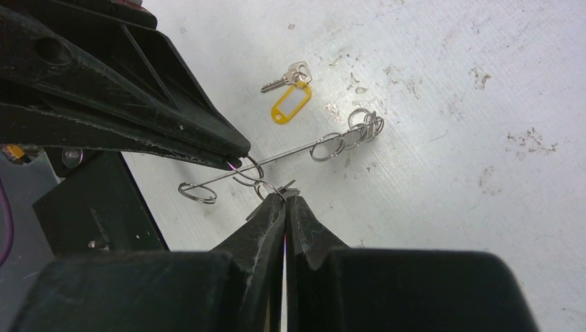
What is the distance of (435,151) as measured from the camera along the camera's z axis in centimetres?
27.1

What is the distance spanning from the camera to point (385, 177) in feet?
0.916

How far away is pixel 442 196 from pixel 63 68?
277mm

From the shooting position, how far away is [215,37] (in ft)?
1.080

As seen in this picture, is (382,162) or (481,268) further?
(382,162)

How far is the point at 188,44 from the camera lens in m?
0.336

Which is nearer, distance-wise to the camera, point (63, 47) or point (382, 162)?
point (63, 47)

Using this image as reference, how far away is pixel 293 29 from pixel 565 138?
26.5cm

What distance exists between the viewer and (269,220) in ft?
0.343

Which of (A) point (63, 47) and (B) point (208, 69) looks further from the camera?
(B) point (208, 69)

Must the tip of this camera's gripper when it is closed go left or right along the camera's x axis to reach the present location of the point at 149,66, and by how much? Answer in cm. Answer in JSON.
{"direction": "left", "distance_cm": 5.9}

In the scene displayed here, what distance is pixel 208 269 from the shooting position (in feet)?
0.123

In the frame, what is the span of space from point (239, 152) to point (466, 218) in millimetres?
223

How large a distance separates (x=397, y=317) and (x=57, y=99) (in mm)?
130

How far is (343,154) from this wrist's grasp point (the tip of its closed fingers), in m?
0.153

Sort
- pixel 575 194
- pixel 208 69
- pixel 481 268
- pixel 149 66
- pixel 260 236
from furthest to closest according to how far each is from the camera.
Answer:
pixel 208 69, pixel 575 194, pixel 149 66, pixel 260 236, pixel 481 268

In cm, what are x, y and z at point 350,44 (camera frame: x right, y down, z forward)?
(5.9, -11.9, 29.5)

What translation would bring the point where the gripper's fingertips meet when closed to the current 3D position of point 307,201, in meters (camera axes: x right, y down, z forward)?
(0.020, 0.017, 0.144)

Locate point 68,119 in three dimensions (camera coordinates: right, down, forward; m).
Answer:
(-0.082, -0.017, 0.110)

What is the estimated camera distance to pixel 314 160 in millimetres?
295

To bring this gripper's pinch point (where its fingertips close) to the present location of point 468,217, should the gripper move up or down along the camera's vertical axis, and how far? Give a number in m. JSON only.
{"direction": "down", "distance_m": 0.027}

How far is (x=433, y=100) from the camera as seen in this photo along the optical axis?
27.5cm

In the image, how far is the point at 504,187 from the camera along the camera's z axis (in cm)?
25.7

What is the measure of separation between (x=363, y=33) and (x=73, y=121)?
0.865 ft

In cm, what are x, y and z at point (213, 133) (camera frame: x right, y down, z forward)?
(-3.3, -1.4, 13.0)

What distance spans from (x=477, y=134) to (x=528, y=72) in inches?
2.72

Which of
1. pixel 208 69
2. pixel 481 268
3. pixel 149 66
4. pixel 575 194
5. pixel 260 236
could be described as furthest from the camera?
pixel 208 69
